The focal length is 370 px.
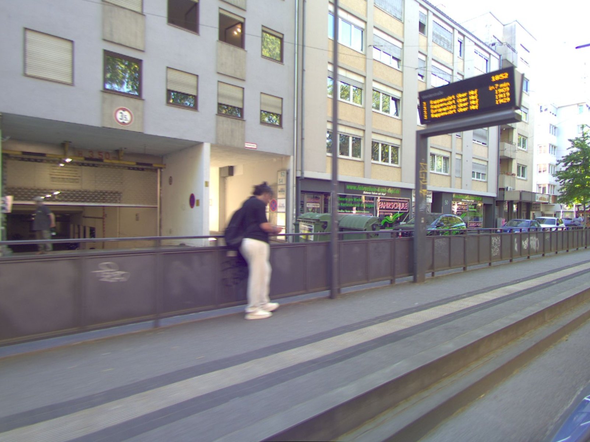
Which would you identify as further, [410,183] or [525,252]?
[410,183]

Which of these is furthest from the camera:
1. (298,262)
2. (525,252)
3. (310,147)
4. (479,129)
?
(479,129)

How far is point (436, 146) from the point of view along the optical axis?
24.4 meters

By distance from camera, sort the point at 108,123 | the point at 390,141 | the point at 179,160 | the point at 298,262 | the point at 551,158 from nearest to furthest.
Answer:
the point at 298,262, the point at 108,123, the point at 179,160, the point at 390,141, the point at 551,158

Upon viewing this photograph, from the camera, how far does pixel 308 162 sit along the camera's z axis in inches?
671

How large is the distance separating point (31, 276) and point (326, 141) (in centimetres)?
1560

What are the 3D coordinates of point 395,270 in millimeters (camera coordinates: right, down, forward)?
(1827, 874, 6651)

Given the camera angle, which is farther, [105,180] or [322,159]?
[105,180]

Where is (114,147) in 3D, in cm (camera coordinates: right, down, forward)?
(-772, -302, 1574)

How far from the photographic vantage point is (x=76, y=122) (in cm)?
1136

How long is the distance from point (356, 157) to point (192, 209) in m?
9.14

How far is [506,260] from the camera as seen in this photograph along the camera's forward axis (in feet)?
33.6

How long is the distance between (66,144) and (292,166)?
367 inches

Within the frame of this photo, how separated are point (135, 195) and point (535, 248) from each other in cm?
1901

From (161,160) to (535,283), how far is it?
1571 centimetres

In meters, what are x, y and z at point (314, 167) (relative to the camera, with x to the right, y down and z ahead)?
(0.91, -2.47, 17.27)

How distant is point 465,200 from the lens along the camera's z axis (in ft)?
89.9

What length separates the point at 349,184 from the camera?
19087 mm

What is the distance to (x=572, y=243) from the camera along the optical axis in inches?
550

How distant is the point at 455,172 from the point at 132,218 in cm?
2156

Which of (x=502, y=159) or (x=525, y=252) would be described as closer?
(x=525, y=252)

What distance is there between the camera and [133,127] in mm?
12311

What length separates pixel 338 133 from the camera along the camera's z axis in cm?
543
